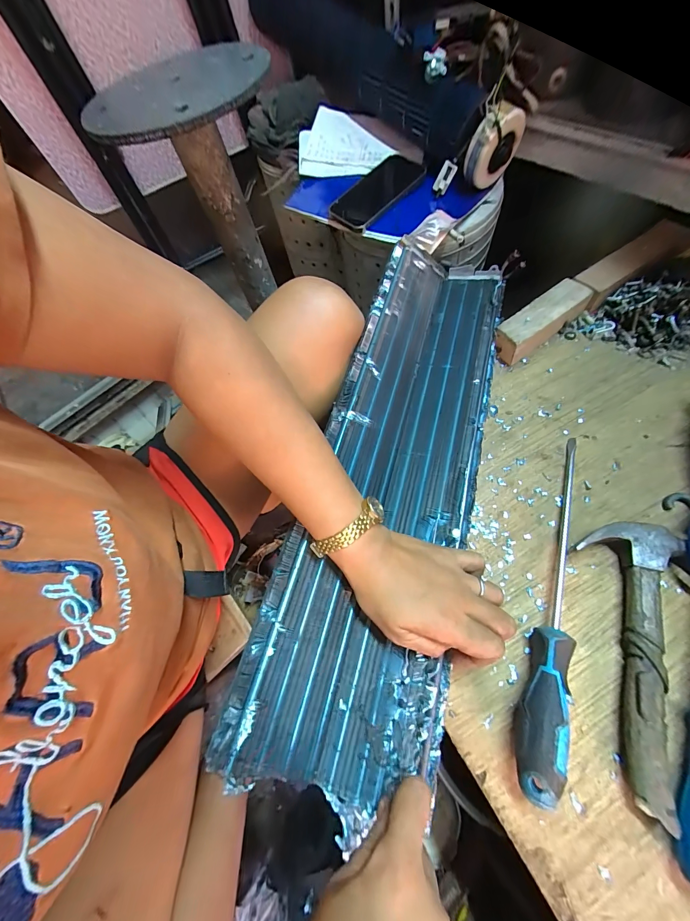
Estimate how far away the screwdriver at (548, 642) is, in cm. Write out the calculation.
Edges: (568, 439), (552, 808)
Physical span across the line of sight ≈ 31.4 cm
Span in pixels = √((568 - 552)² + (808 - 439)²) = 369 px
Focal length ≈ 320 px
Distance = focal length · physical span / span in pixels = 320 · 31.4 / 369 = 27.2 cm
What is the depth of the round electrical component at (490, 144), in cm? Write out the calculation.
Edges: (515, 106), (470, 185)
Physical span across the line of sight ≈ 13.6 cm
Span in pixels = √((515 - 470)² + (185 - 106)²) = 91 px
Distance = focal length · physical span / span in pixels = 320 · 13.6 / 91 = 47.8 cm
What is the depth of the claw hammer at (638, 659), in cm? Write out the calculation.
Edges: (646, 523), (642, 813)
Physical span across the line of sight ≈ 22.9 cm
Span in pixels = √((646 - 642)² + (813 - 523)²) = 290 px
Distance = focal length · physical span / span in pixels = 320 · 22.9 / 290 = 25.3 cm
